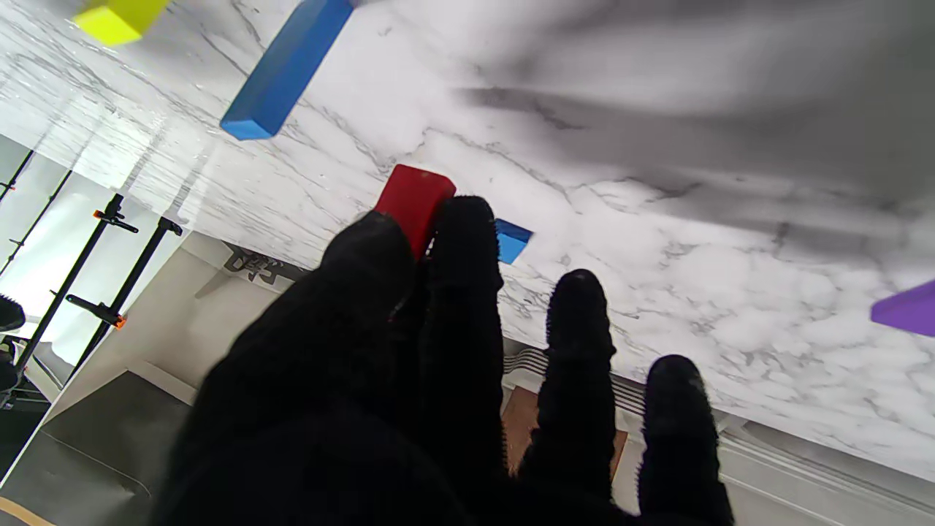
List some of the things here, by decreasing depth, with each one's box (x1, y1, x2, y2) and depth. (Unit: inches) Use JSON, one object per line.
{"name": "black metal stand", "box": [0, 194, 138, 408], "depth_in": 45.9}
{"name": "black metal stand", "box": [67, 217, 183, 380], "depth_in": 33.4}
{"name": "blue block", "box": [495, 219, 533, 264], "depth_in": 7.9}
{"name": "purple block", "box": [871, 281, 935, 336], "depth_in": 5.0}
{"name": "blue block", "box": [221, 0, 353, 140], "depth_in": 3.9}

